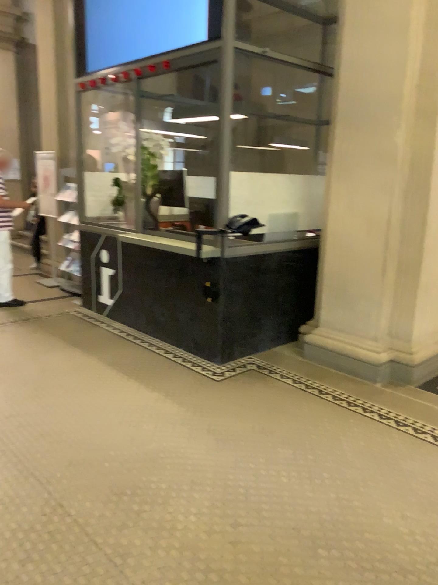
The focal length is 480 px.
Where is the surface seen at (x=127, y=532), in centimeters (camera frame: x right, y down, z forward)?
(-40, 105, 211)

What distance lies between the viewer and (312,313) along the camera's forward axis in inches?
186

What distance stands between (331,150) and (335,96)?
0.41 metres

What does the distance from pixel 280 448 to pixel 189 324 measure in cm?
170

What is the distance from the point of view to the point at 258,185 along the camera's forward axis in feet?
13.3

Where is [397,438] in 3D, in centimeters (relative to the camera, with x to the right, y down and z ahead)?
(107, 90, 293)

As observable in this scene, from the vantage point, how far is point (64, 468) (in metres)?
2.55

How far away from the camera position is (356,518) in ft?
7.36

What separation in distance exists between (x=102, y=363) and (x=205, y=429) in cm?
136

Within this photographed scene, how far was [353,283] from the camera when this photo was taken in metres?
3.88

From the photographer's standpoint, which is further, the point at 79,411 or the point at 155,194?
the point at 155,194

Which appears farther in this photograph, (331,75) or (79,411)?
(331,75)

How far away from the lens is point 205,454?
107 inches

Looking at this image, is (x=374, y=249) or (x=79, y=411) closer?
(x=79, y=411)

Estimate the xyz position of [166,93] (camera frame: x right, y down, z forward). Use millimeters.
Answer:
(-500, -1843, 4527)

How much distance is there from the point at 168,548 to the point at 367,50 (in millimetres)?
3461

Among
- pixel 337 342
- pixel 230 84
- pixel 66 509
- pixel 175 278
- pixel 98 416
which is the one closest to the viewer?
pixel 66 509

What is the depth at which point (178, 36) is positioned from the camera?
4.05 meters

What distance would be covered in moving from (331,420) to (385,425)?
34 cm

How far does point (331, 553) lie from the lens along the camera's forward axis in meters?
2.03

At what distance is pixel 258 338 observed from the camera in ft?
14.3

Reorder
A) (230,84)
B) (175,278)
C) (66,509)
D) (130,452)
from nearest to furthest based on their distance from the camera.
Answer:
1. (66,509)
2. (130,452)
3. (230,84)
4. (175,278)

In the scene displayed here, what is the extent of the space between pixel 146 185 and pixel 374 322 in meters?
2.59
